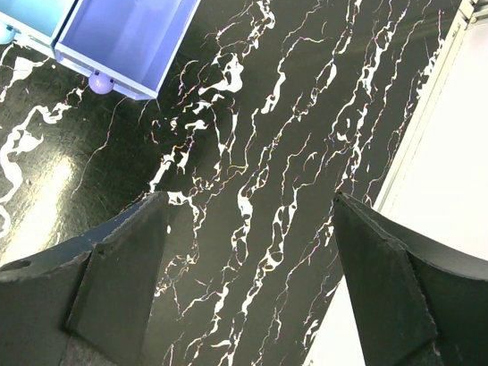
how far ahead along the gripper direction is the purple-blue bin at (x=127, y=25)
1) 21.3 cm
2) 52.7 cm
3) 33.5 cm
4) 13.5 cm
1
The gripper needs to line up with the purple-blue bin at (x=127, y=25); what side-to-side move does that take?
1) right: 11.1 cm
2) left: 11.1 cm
2
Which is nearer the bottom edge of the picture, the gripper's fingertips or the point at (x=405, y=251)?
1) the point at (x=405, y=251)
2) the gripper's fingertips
1
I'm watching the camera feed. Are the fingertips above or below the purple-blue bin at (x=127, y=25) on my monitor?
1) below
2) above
1
